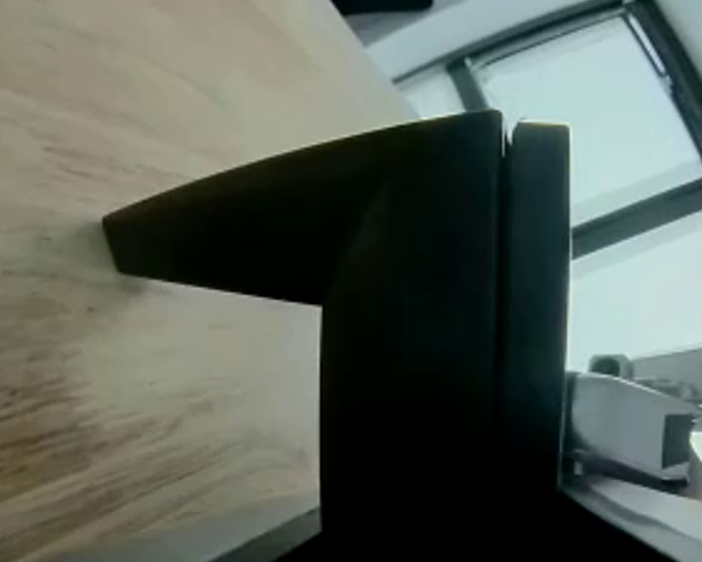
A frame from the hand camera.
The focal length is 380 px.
Query: Not the pixel distance, the real one: how far is the point at column 311, row 353 from the point at column 206, row 201? In centimeters, please.
Result: 7.6
Query: Not the pixel distance, the real one: how far is the point at column 440, row 203 from the point at column 513, row 378? In centimeters, please.
Result: 3.4
Query: Not the pixel distance, the real one: how far is the point at column 633, row 343 from the point at column 618, row 163? In centimeters, please.
Result: 66.5
Query: What's the depth to the point at column 633, row 343? In centimeters, please.
Result: 108.5
Query: the point at column 513, row 378 vs the point at column 311, row 353, which is further away
Result: point at column 311, row 353
Query: What's the distance to the point at column 206, row 201 from the camera position? In centimeters, please.
Result: 8.5
